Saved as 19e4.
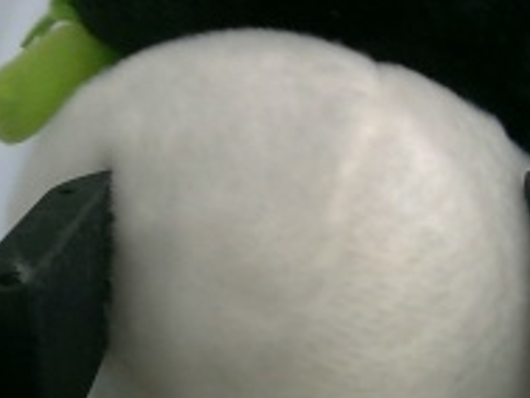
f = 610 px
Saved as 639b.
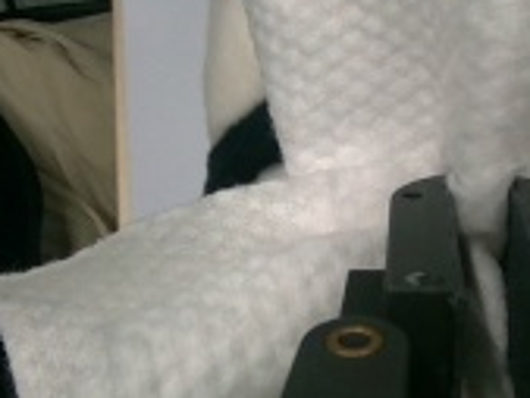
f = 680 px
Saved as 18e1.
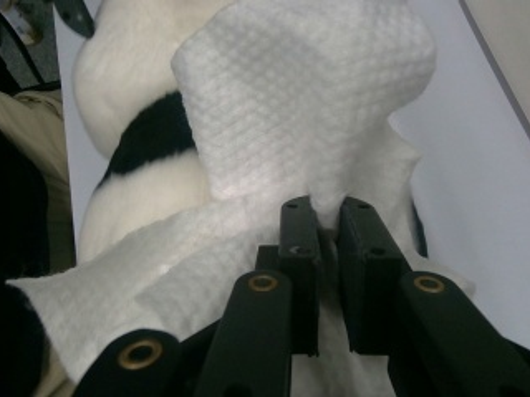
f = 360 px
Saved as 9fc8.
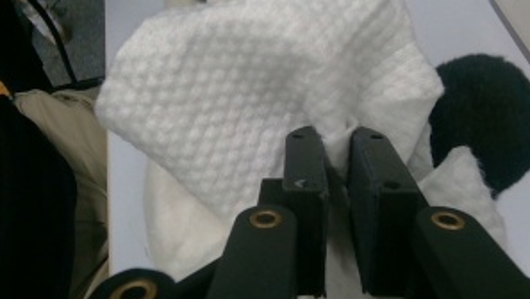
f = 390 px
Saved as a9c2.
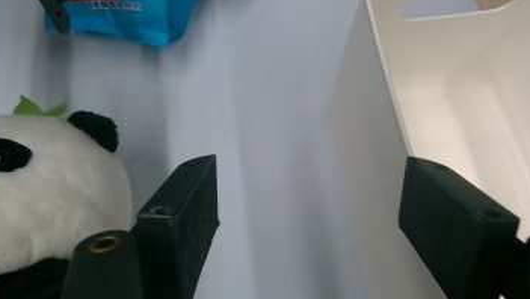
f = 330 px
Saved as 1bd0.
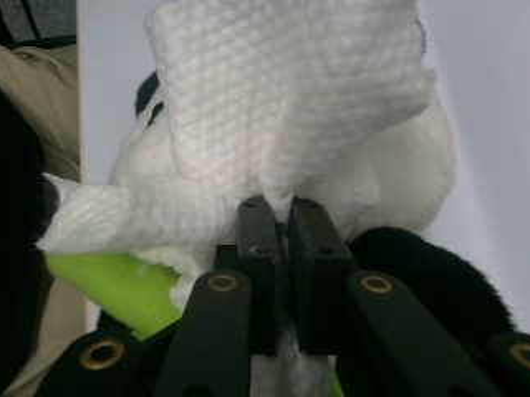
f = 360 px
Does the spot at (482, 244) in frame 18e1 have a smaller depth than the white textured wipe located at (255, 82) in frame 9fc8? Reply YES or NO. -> NO
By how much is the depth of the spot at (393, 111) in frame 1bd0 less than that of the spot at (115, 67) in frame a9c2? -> 22 cm
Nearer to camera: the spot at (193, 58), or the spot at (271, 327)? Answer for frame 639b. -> the spot at (271, 327)
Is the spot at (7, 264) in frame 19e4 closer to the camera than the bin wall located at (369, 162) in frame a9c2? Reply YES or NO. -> YES
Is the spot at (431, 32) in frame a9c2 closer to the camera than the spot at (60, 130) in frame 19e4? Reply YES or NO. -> NO
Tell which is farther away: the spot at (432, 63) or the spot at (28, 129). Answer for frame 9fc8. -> the spot at (28, 129)
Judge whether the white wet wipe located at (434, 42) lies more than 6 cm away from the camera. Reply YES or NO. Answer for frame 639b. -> YES
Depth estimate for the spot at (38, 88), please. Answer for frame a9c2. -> approximately 31 cm
